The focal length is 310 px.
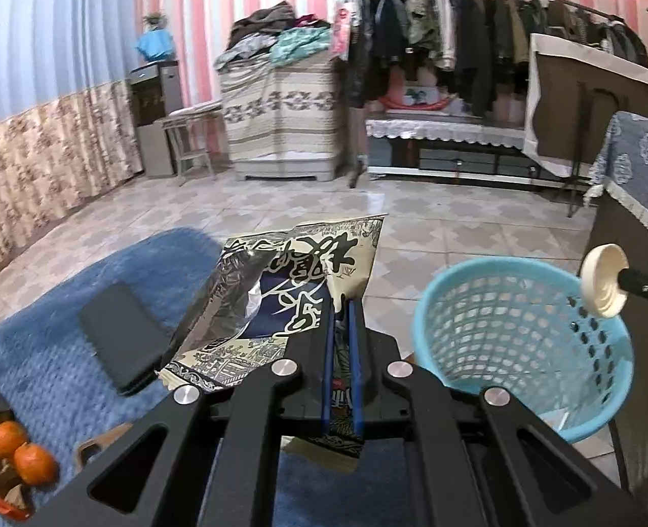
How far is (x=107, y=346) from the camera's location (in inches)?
10.20

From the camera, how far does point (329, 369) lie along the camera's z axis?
0.272ft

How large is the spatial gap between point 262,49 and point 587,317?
2.04 m

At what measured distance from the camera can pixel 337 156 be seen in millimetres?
2003

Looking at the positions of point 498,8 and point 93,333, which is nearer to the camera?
point 93,333

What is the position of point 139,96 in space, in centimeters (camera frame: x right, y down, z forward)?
(-166.9, -141.7, 212.8)

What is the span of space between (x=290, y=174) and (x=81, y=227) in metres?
1.62

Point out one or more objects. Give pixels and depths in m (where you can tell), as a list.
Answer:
- basket (519,343): 0.385 m
- printed foil snack bag (289,297)
- dark phone (119,343): 0.262 m
- blue blanket (48,314)

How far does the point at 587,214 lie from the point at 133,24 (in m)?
4.06

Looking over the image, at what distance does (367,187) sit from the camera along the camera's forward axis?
6.221 ft

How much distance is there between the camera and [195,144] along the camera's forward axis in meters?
2.38

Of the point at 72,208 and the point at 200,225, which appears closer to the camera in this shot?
the point at 200,225

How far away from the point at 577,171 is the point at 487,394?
2.06 m

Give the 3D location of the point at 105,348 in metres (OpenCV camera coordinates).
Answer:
(-0.224, 0.093, 0.256)

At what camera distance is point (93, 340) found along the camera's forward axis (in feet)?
0.86

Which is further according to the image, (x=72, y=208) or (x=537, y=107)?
(x=72, y=208)

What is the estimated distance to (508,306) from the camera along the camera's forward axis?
1.226 ft

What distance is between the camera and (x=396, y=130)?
1791 mm
